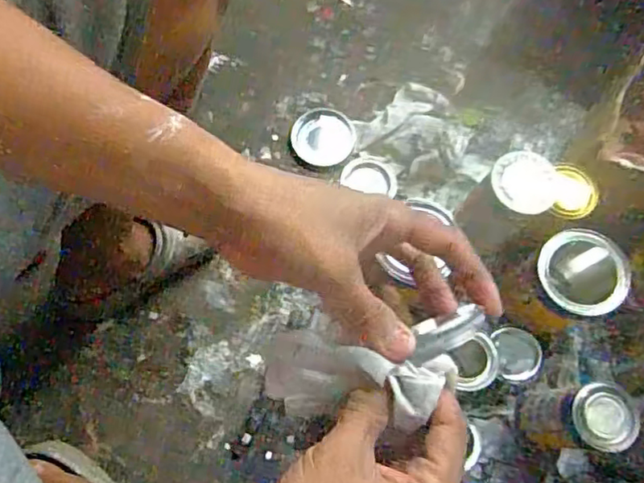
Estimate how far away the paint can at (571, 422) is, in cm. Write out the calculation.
Opposite edges: (516, 411), (641, 422)
True span ≈ 14.7 cm
Apparent span = √((641 - 516)² + (422 - 411)²) = 125 px
Focal length ≈ 600 px
Distance = focal length × true span / apparent span = 600 × 14.7 / 125 = 70.6 cm
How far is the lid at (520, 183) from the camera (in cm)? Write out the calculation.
Opposite edges: (489, 181), (558, 181)
True span ≈ 7.6 cm
Apparent span = 558 - 489 = 69 px
Distance = focal length × true span / apparent span = 600 × 7.6 / 69 = 66.1 cm
